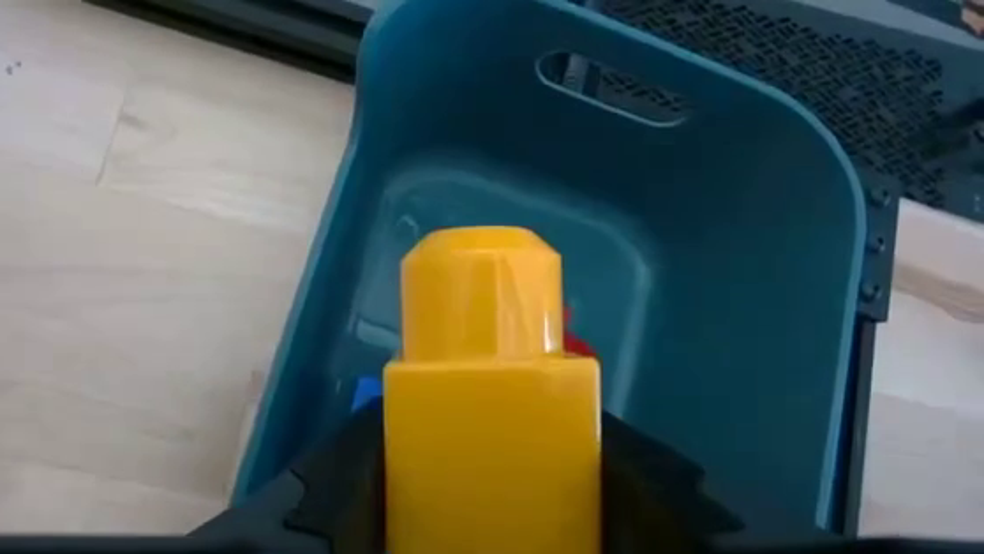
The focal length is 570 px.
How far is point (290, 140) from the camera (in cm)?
20.7
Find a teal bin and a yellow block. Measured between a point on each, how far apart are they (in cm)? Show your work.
Teal bin: pixel (736, 230), depth ≈ 18.8 cm
Yellow block: pixel (487, 424), depth ≈ 8.4 cm
Offset across the image ≈ 10.4 cm
Depth offset = 18.8 - 8.4 = 10.4 cm
Distance = √(offset across the image² + depth offset²) = √(10.4² + 10.4²) = 14.7 cm
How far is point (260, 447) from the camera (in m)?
0.141
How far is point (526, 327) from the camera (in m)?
0.089
